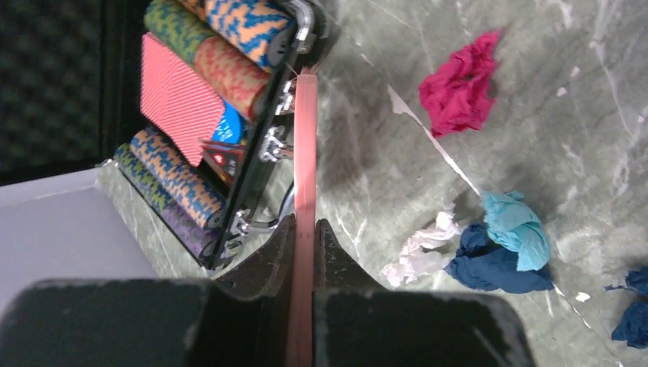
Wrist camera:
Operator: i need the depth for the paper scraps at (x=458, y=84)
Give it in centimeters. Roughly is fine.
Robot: around 18 centimeters
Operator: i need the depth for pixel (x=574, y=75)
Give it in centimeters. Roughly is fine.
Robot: around 17 centimeters
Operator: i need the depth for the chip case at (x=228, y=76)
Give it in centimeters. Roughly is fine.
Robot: around 25 centimeters
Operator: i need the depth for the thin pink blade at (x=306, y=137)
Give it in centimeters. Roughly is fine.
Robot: around 15 centimeters
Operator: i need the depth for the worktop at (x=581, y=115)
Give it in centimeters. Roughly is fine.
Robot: around 17 centimeters
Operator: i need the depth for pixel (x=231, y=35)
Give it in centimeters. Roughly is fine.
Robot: around 23 centimeters
